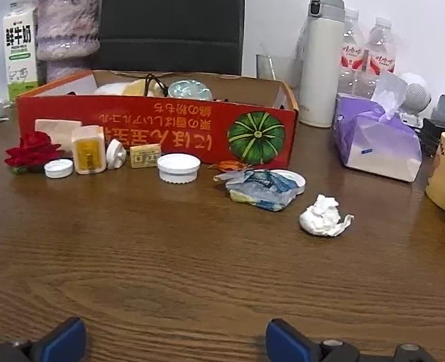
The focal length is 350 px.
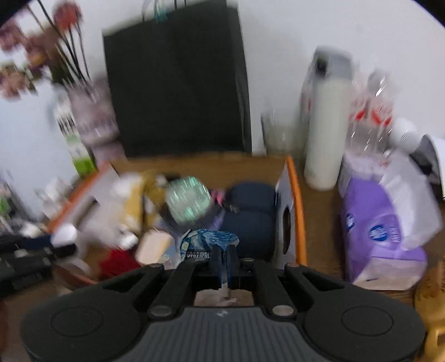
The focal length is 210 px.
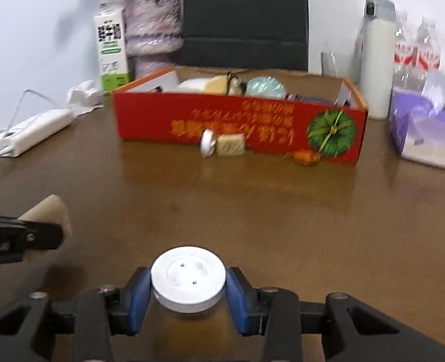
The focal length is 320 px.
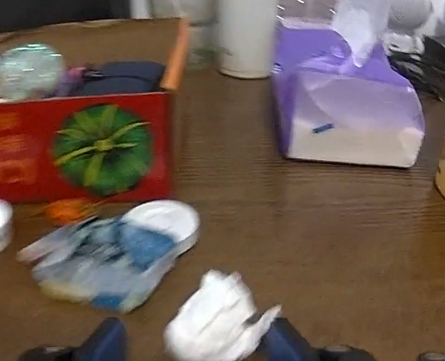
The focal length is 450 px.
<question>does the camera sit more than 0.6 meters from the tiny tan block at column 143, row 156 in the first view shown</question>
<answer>No.</answer>
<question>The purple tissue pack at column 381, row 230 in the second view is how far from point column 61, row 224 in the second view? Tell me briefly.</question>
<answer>About 0.414 meters.</answer>
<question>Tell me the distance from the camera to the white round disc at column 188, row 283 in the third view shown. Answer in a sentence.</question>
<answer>Its depth is about 0.134 meters.</answer>
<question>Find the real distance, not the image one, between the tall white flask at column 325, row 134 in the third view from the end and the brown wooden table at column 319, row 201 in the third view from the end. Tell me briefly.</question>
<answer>Roughly 0.109 meters in a straight line.</answer>
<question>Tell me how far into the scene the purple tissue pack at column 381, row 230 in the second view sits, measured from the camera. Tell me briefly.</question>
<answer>Roughly 0.168 meters.</answer>
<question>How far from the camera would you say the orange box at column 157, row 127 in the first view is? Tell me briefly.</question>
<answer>Looks like 0.369 meters.</answer>
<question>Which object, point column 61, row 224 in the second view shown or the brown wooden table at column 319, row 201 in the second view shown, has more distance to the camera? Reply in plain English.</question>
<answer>The brown wooden table at column 319, row 201 in the second view shown, by depth.</answer>
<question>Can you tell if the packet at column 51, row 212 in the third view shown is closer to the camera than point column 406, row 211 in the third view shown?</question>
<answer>Yes.</answer>
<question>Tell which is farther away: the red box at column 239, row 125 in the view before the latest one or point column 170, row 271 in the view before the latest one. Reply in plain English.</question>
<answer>Looks like the red box at column 239, row 125 in the view before the latest one.</answer>
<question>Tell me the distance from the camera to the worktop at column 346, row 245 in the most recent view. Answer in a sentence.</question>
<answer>The worktop at column 346, row 245 in the most recent view sits about 0.237 meters away.</answer>
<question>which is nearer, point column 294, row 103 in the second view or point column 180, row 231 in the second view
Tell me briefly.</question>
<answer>Going with point column 180, row 231 in the second view.</answer>
